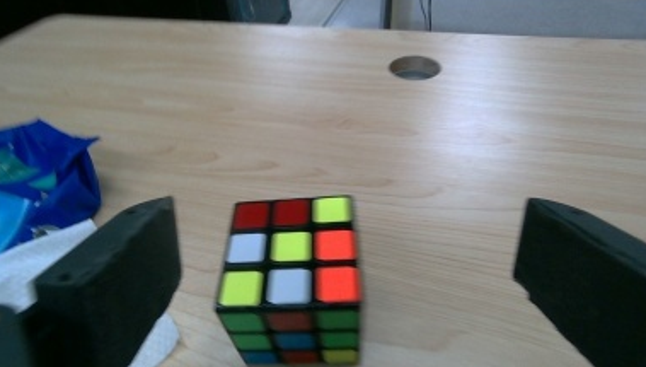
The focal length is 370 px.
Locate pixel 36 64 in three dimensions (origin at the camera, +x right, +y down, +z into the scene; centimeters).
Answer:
(-34.6, -14.4, 44.0)

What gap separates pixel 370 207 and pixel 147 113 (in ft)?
0.764

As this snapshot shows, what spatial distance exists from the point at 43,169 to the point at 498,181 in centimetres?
32.3

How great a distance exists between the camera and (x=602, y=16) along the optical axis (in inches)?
56.83

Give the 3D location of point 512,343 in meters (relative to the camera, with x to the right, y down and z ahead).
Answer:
(0.089, 0.076, 0.174)

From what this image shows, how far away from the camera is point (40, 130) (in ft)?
0.946

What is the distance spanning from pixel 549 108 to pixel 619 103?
0.177ft

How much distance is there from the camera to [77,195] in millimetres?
234

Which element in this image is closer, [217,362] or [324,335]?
[324,335]

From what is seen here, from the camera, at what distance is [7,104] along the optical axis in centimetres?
37.4

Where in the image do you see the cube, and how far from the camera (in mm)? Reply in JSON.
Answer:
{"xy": [292, 273], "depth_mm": 143}

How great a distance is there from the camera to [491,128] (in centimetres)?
28.8

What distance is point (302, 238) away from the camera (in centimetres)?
15.5

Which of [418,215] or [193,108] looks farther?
[193,108]

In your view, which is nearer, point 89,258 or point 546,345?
point 89,258

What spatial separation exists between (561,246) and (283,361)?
134 mm

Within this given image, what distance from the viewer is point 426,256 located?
0.693 ft

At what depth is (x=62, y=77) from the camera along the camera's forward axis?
408mm
